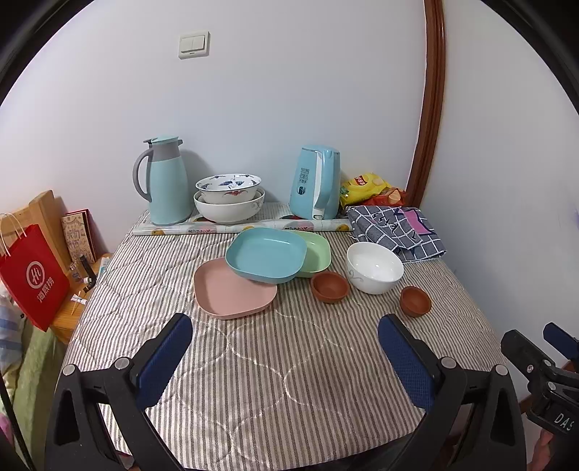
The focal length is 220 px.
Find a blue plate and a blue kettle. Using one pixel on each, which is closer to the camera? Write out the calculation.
Blue plate: at (262, 254), depth: about 43.3 cm
Blue kettle: at (167, 196), depth: about 51.6 cm
Depths: 43.3 < 51.6
Answer: blue plate
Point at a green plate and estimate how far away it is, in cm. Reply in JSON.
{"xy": [318, 255], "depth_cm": 49.6}
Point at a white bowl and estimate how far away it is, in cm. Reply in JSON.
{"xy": [375, 269], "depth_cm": 44.5}
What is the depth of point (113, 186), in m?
0.576
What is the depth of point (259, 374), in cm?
27.6
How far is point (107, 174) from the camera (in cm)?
54.6
